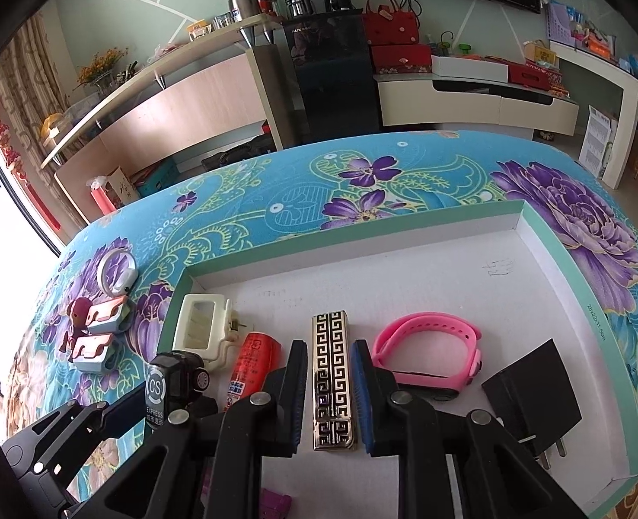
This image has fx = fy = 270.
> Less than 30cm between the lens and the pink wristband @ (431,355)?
Yes.
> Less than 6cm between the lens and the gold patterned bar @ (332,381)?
No.
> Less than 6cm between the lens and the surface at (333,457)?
No.
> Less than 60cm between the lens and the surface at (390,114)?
No.
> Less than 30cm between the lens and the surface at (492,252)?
Yes.
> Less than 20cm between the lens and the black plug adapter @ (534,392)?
Yes.
